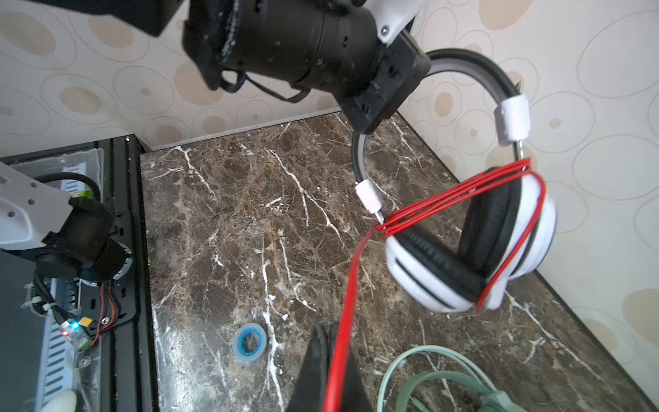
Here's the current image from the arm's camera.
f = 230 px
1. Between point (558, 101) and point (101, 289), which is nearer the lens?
point (101, 289)
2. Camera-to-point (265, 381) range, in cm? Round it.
34 cm
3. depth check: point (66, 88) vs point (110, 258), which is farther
point (66, 88)
